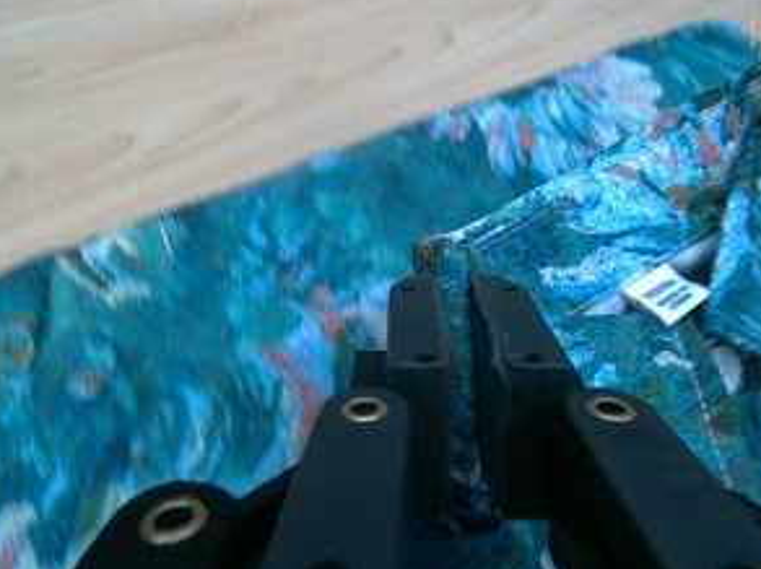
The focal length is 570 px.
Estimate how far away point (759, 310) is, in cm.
12.9
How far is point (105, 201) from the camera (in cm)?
20.9
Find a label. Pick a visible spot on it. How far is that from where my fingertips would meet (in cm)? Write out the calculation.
Where the fingertips would meet: at (445, 329), depth ~ 11.4 cm
Label: at (668, 294), depth ~ 12.8 cm
Forward = object depth - fingertip depth = 12.8 - 11.4 = 1.4 cm
Right of the fingertips ~ 5.2 cm
Down from the fingertips ~ -0.7 cm
Total distance = sqrt(forward**2 + right**2 + down**2) = sqrt(1.4**2 + 5.2**2 + (-0.7)**2) = 5.4 cm
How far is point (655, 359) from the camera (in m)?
0.117
